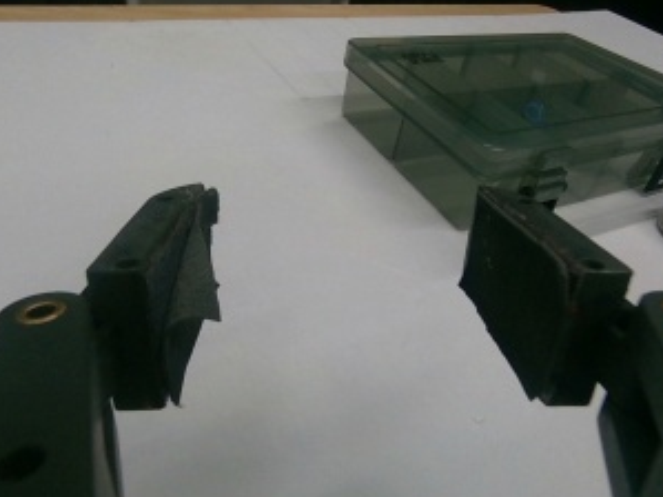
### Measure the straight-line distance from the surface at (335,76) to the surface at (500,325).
The distance from the surface at (335,76) to the surface at (500,325) is 0.303 meters.

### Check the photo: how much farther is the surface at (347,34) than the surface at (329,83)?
Seen from the camera, the surface at (347,34) lies further off than the surface at (329,83) by about 0.086 meters.

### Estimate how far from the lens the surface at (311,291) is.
The surface at (311,291) has a depth from the camera of 0.196 meters.

